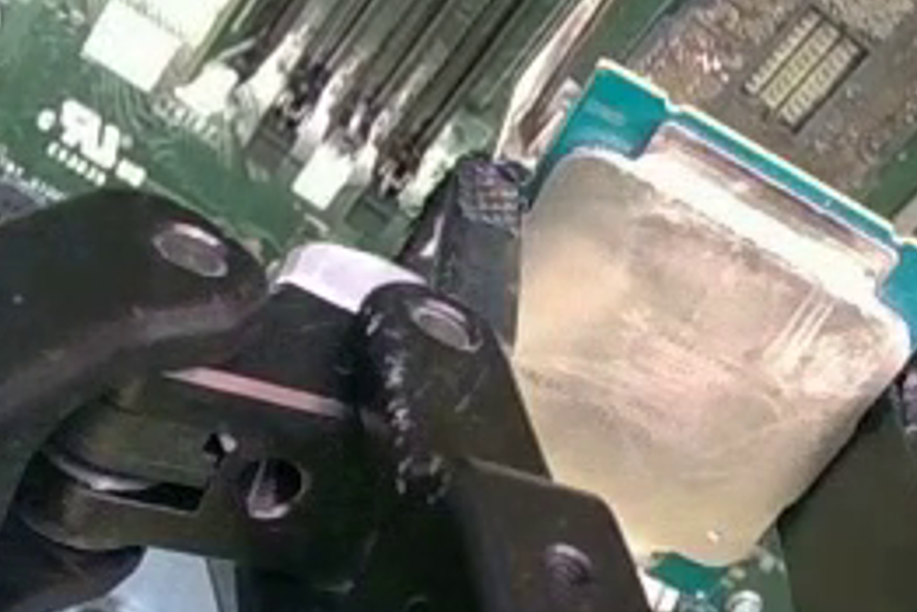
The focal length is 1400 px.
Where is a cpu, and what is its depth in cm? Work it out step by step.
Position in the image: (705, 382)
Edges: (523, 238), (844, 437)
Apparent span = √((844 - 523)² + (437 - 238)²) = 378 px
True span ≈ 4.1 cm
Depth = focal length · true span / apparent span = 1400 · 4.1 / 378 = 15.2 cm
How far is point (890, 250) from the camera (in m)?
0.140
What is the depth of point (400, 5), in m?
0.234
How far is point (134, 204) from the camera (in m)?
0.106
